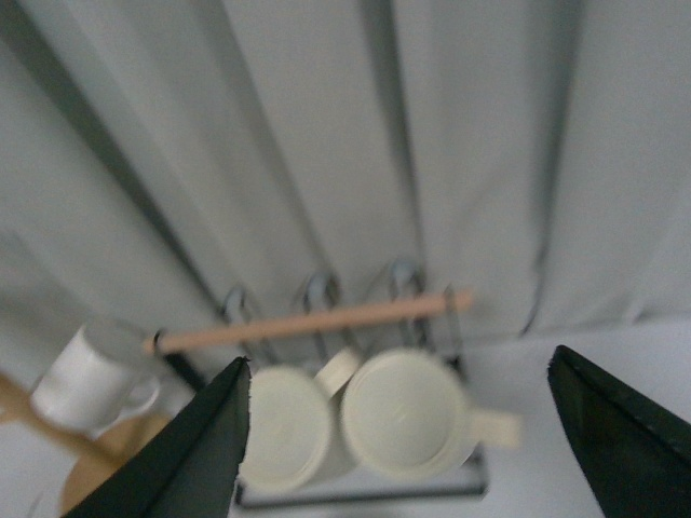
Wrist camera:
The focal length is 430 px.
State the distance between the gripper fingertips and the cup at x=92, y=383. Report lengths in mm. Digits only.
314
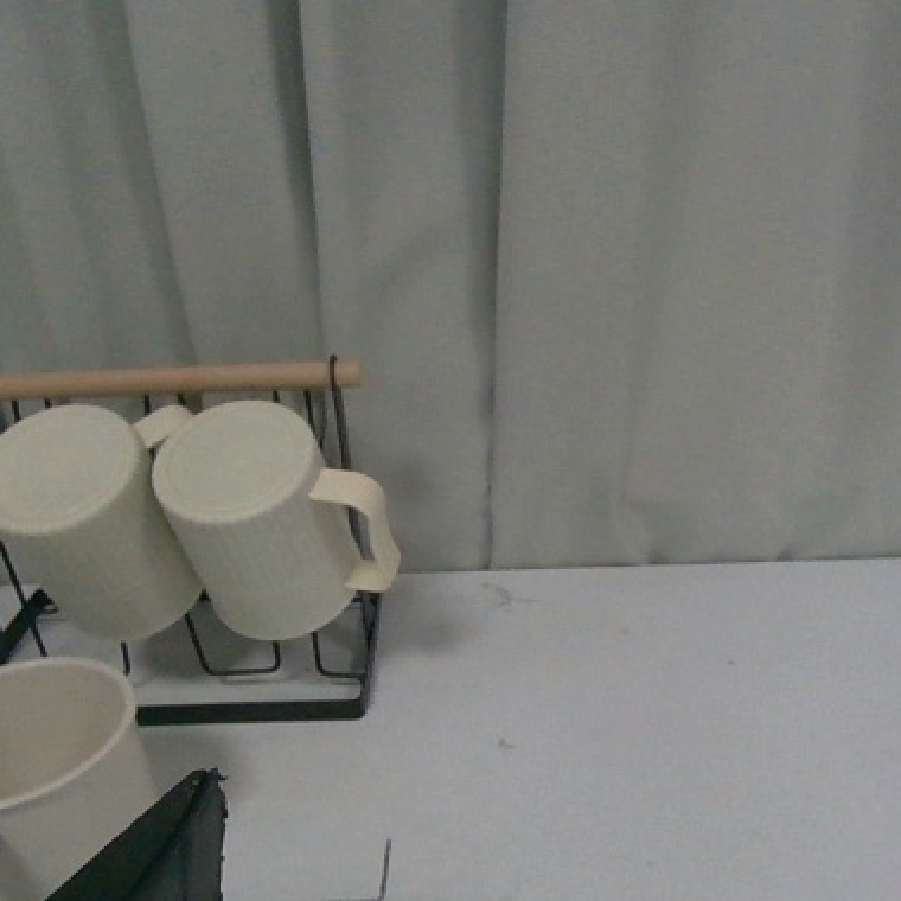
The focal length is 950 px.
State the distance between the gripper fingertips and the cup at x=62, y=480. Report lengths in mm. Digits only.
374
